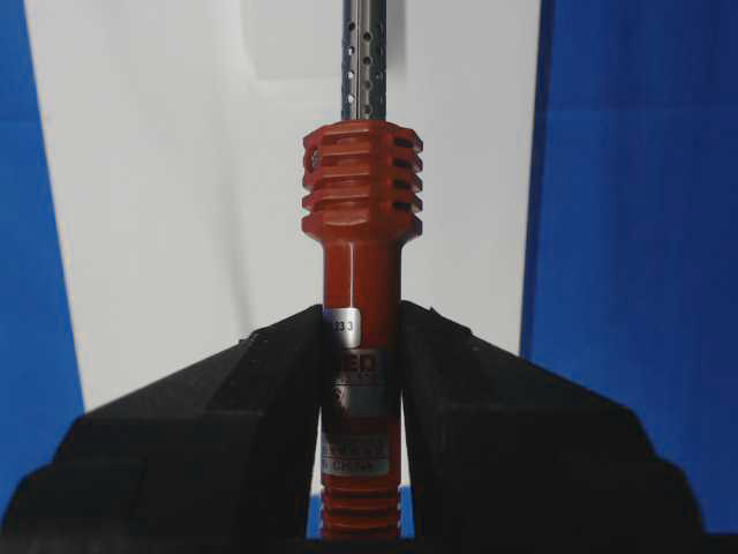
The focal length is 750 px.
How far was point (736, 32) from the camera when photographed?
0.36 m

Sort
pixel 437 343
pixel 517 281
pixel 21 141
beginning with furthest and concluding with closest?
pixel 517 281
pixel 21 141
pixel 437 343

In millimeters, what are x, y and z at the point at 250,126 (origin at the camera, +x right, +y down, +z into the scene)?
(-53, -75, 347)

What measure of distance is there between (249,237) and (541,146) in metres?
0.15

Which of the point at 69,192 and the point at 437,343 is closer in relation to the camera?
the point at 437,343

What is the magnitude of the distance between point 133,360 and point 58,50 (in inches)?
5.89

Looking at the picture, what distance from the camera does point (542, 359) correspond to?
1.339 feet

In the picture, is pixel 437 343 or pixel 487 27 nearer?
pixel 437 343

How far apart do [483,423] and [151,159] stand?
11.63 inches

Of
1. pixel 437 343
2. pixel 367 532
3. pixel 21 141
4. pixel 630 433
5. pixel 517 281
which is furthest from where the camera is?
pixel 517 281

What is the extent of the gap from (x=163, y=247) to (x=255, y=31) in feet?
0.36

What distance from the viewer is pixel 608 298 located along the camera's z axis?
40.1 cm

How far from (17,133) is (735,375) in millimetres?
396

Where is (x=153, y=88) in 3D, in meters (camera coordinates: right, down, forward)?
(-0.094, -0.090, 0.336)

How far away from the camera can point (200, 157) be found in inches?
13.72

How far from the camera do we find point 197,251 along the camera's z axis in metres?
0.36

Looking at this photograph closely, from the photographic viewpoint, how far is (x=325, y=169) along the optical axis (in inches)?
5.91

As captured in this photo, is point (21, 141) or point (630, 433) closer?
point (630, 433)

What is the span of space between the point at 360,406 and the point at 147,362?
0.25 meters

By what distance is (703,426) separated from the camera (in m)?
0.43

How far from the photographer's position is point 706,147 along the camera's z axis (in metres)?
0.38

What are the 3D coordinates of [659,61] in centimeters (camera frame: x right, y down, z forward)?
(14.3, -11.0, 36.4)

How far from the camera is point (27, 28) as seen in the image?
32.3 centimetres
